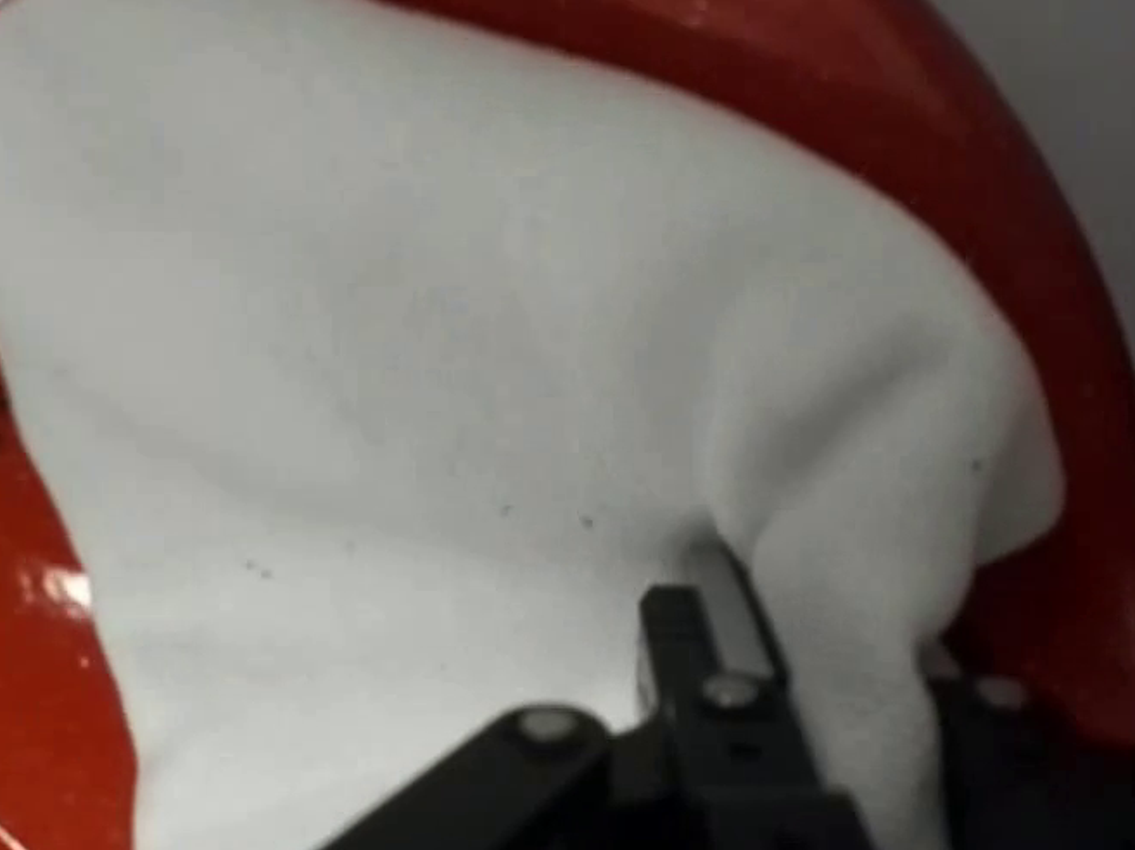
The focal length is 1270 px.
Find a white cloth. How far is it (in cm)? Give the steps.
Position in the image: (462, 327)
Edges: (32, 451), (1045, 417)
Span in the image = sqrt((1045 - 32)**2 + (451 - 417)**2) = 1014 px
Actual span ~ 14.6 cm
Depth = focal length * actual span / span in the image = 1270 * 14.6 / 1014 = 18.3 cm
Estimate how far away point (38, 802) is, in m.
0.234
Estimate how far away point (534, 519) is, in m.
0.178
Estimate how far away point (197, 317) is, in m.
0.177
